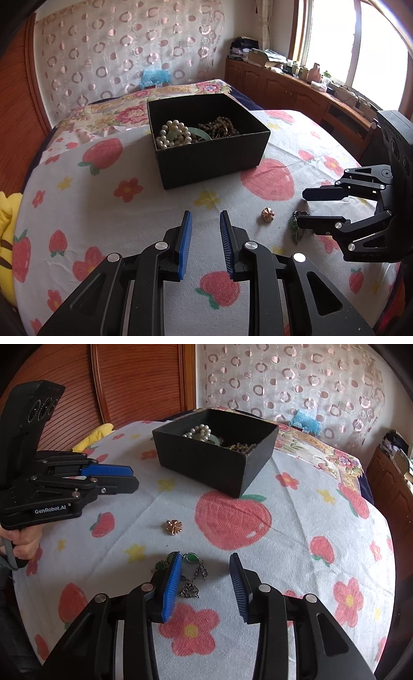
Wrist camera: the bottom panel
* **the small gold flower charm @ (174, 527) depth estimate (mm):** 146
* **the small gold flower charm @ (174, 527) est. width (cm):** 1.6
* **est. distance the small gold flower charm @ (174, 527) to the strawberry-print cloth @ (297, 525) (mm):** 127
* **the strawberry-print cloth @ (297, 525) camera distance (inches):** 5.9
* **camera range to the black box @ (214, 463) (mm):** 154
